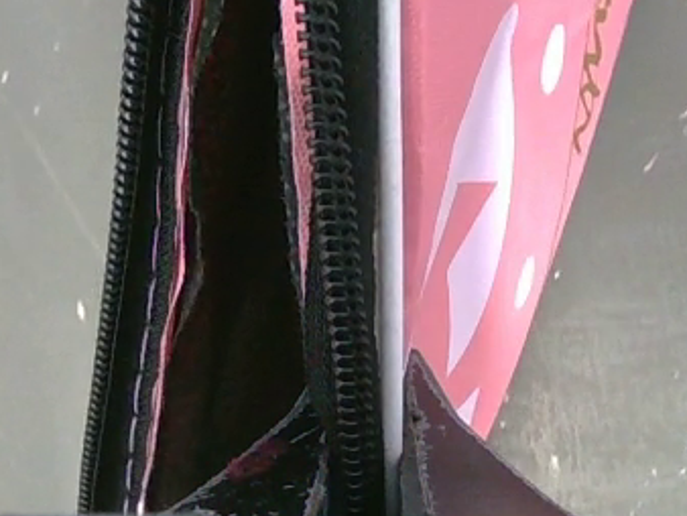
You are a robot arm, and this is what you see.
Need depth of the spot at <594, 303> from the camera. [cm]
29.1 cm

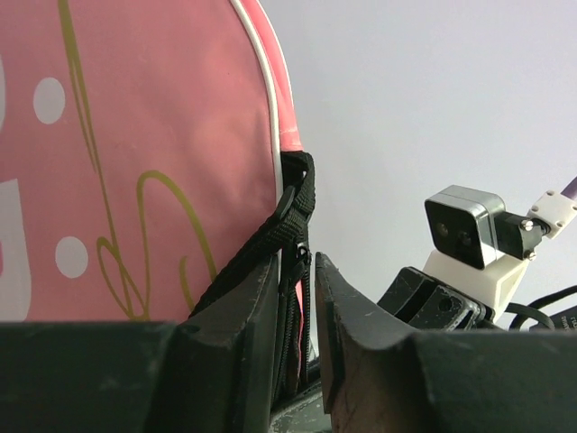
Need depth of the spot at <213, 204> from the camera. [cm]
15.2 cm

